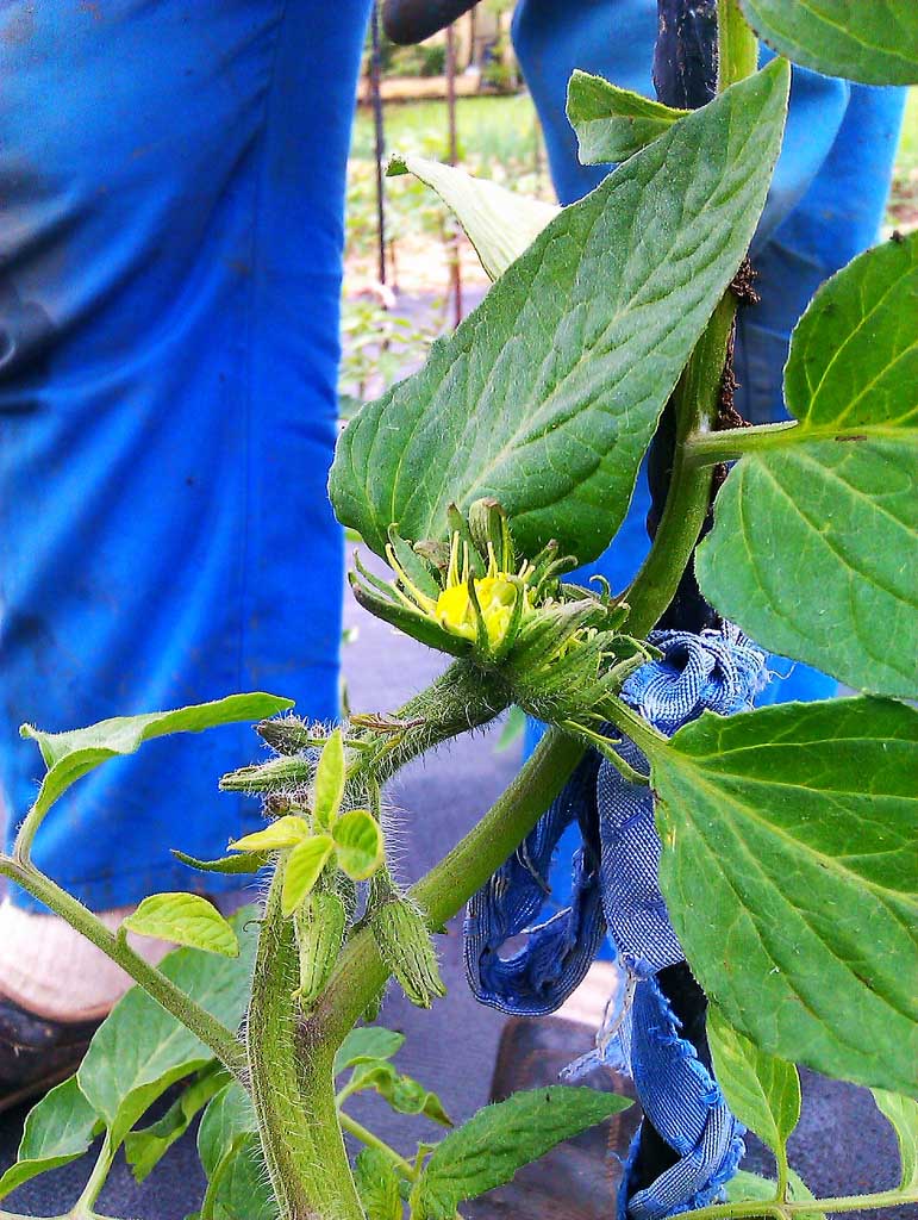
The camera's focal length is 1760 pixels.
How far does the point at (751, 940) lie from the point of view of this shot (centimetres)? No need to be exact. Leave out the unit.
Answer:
25
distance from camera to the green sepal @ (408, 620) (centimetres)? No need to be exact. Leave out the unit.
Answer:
24
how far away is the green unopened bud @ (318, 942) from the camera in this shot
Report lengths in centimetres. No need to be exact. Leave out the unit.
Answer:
25
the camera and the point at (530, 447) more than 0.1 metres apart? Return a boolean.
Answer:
true
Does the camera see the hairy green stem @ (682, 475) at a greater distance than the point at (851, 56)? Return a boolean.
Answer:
true
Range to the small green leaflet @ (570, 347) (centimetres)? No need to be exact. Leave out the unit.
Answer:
26
